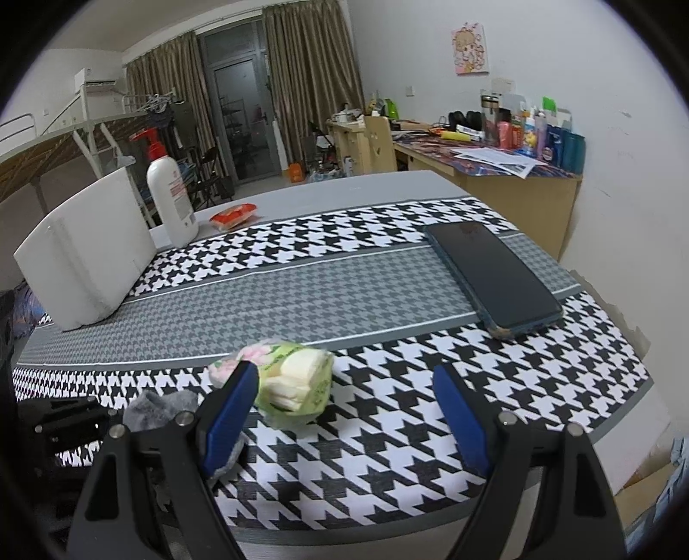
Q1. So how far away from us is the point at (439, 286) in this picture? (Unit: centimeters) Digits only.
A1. 21.6

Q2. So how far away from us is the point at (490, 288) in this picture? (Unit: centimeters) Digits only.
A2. 18.8

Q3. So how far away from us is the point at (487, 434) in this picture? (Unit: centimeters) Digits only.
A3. 6.4

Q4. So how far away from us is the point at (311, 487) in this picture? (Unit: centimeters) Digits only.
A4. 10.9

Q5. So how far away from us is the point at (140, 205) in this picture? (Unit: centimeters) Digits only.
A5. 156.4

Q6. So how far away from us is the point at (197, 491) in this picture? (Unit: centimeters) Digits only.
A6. 4.4

